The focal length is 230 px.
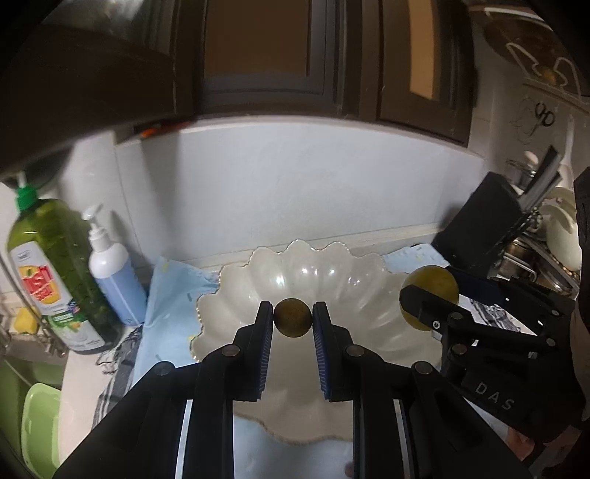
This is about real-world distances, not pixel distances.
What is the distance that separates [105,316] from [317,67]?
56.1cm

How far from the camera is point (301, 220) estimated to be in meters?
0.351

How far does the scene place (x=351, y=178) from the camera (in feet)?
1.098

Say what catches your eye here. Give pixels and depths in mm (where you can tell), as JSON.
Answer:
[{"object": "blue pump bottle", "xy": [114, 280], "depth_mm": 217}, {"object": "green dish soap bottle", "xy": [55, 273]}, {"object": "white scalloped bowl", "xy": [332, 273], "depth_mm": 347}, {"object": "black knife block", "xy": [490, 228]}, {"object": "small round brown fruit", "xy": [293, 318], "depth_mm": 116}, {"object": "light blue cloth", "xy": [170, 291], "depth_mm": 298}]

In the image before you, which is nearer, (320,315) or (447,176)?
(320,315)

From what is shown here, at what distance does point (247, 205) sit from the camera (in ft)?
1.011

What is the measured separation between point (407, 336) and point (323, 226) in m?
0.215

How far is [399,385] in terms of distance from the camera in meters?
0.060

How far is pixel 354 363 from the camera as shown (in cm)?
6.8

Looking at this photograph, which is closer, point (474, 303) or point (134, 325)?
point (134, 325)

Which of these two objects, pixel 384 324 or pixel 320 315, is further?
pixel 384 324

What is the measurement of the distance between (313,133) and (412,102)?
27.4 cm

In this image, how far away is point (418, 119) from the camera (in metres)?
0.373

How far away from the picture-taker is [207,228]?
30.6 centimetres

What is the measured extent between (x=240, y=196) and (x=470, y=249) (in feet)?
1.448

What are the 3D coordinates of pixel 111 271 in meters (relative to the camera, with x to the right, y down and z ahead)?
(-0.220, 0.025, 0.212)

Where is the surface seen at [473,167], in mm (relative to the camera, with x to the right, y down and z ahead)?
(466, -214, 414)

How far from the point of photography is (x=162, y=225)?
0.278 metres
